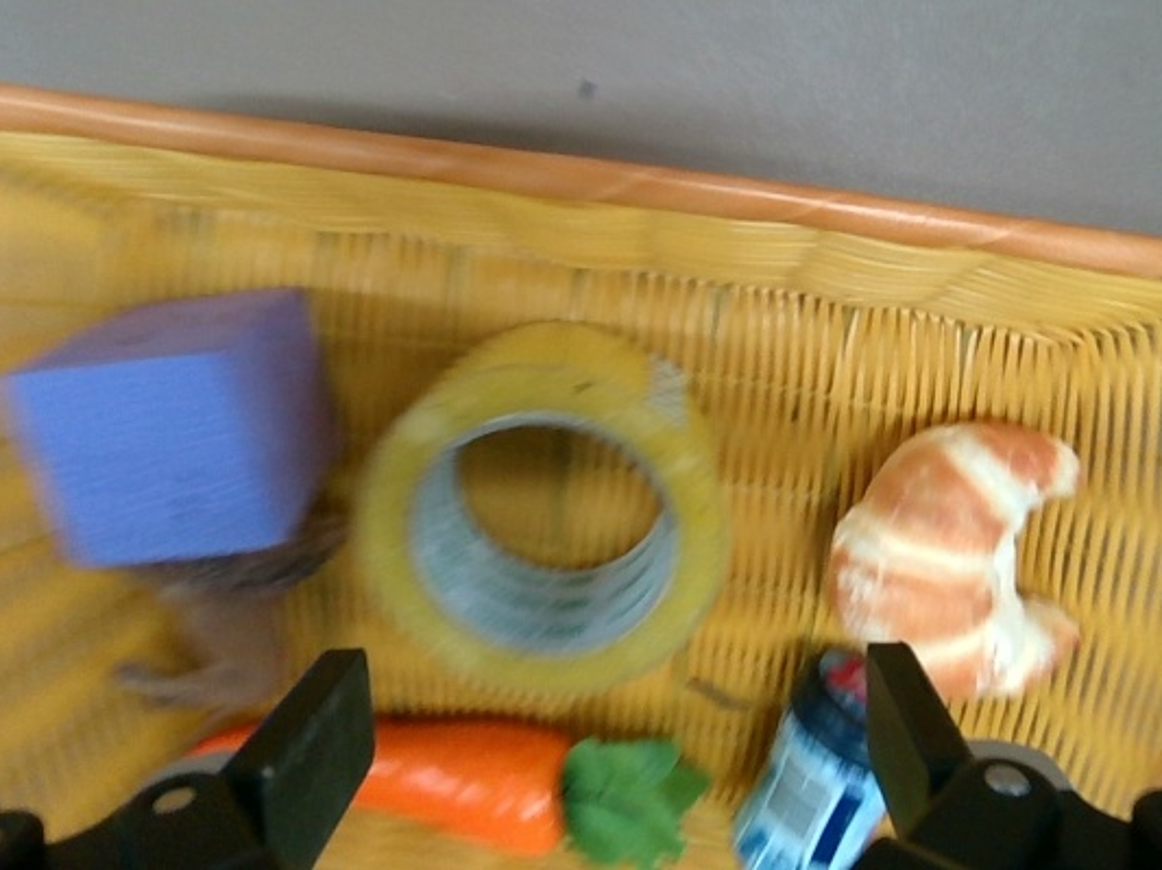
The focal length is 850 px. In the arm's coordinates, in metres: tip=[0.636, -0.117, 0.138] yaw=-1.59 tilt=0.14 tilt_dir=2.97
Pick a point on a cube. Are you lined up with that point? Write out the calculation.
Cube: pixel (166, 419)
Going straight down, the gripper lands at: (642, 478)
Offset right in the picture ≈ -0.127 m
Offset up in the picture ≈ 0.025 m
Picture right, in the arm's axes = (cos(yaw), sin(yaw)) = (cos(-1.59), sin(-1.59)) = (-0.019, -1.000)
Picture up, in the arm's axes = (-sin(yaw), cos(yaw)) = (1.000, -0.019)
Move = offset right * picture right + offset up * picture up = -0.127 * (-0.019, -1.000) + 0.025 * (1.000, -0.019) = (0.027, 0.127) m
New position = tip + move = (0.636, -0.117) + (0.027, 0.127) = (0.663, 0.010) m
Distance to move = sqrt(0.027^2 + 0.127^2) = 0.130 m
Lined up (within 0.02 m)? 0.130 >= 0.02, so no
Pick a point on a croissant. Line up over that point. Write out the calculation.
Croissant: pixel (955, 554)
Going straight down, the gripper lands at: (642, 478)
Offset right in the picture ≈ 0.096 m
Offset up in the picture ≈ -0.029 m
Picture right, in the arm's axes = (cos(yaw), sin(yaw)) = (cos(-1.59), sin(-1.59)) = (-0.019, -1.000)
Picture up, in the arm's axes = (-sin(yaw), cos(yaw)) = (1.000, -0.019)
Move = offset right * picture right + offset up * picture up = 0.096 * (-0.019, -1.000) + (-0.029) * (1.000, -0.019) = (-0.031, -0.095) m
New position = tip + move = (0.636, -0.117) + (-0.031, -0.095) = (0.605, -0.212) m
Distance to move = sqrt((-0.031)^2 + (-0.095)^2) = 0.100 m
Lined up already (within 0.02 m)? 0.100 >= 0.02, so no
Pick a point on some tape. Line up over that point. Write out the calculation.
Tape: pixel (546, 502)
Going straight down, the gripper lands at: (642, 478)
Offset right in the picture ≈ -0.038 m
Offset up in the picture ≈ -0.032 m
Picture right, in the arm's axes = (cos(yaw), sin(yaw)) = (cos(-1.59), sin(-1.59)) = (-0.019, -1.000)
Picture up, in the arm's axes = (-sin(yaw), cos(yaw)) = (1.000, -0.019)
Move = offset right * picture right + offset up * picture up = -0.038 * (-0.019, -1.000) + (-0.032) * (1.000, -0.019) = (-0.031, 0.039) m
New position = tip + move = (0.636, -0.117) + (-0.031, 0.039) = (0.605, -0.078) m
Distance to move = sqrt((-0.031)^2 + 0.039^2) = 0.050 m
Lined up already (within 0.02 m)? 0.050 >= 0.02, so no
